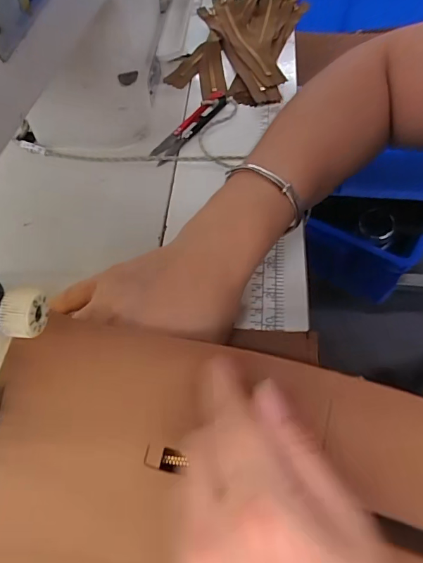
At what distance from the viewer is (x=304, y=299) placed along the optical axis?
305 millimetres

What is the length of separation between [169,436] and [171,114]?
1.008 ft

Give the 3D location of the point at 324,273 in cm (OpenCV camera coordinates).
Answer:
(25.1, -2.0, 96.4)

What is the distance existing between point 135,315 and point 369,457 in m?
0.141

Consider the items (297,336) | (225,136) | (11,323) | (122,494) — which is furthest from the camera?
(225,136)

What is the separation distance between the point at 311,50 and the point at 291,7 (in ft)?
0.733

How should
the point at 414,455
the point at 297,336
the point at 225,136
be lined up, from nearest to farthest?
the point at 414,455 → the point at 297,336 → the point at 225,136

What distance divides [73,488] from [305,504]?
0.473ft

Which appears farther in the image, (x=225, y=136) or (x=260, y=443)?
(x=225, y=136)

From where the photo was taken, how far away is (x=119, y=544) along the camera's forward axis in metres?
0.235

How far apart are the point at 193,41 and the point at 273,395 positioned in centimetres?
44.6

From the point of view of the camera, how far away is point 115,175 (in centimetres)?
37.5

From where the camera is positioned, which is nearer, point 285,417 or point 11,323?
point 11,323

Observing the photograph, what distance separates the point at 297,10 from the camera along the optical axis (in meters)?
0.487

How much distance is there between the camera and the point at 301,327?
0.967ft

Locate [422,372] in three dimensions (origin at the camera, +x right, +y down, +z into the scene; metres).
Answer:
(0.200, 0.086, 0.423)

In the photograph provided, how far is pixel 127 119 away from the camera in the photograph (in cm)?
36.9

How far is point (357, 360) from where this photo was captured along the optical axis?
1.506 feet

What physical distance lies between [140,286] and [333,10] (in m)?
0.697

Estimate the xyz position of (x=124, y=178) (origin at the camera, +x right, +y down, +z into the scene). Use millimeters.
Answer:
(-79, -95, 373)

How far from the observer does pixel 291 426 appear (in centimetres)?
18.9

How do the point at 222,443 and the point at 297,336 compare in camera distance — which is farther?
the point at 297,336

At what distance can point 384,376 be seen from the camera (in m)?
0.433
